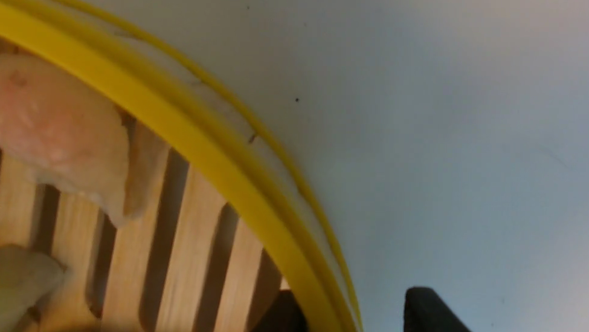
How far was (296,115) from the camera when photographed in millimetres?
152

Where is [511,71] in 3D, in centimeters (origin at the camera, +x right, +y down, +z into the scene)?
(6.1, -2.7, 15.0)

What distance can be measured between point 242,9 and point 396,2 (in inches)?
1.61

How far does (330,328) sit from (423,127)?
7.5 centimetres

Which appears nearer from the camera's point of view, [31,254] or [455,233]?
[31,254]

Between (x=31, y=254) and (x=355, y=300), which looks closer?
(x=31, y=254)

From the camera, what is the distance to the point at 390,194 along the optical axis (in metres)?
0.156

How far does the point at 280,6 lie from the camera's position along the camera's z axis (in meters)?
0.147

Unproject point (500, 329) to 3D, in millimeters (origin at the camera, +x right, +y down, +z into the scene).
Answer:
(64, 51, 165)

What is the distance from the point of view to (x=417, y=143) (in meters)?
0.154

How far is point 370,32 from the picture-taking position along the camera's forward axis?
0.487ft

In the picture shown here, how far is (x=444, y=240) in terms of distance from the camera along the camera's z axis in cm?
15.9

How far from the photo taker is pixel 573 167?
15.5cm

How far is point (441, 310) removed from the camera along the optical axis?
0.100m

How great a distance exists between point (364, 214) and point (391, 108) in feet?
0.103

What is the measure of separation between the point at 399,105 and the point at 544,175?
48 mm

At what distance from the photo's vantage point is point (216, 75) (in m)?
0.150

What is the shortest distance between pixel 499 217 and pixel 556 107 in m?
0.035

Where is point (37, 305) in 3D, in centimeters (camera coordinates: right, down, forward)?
(-6.4, 3.5, 14.2)

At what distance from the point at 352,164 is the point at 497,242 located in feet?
0.164
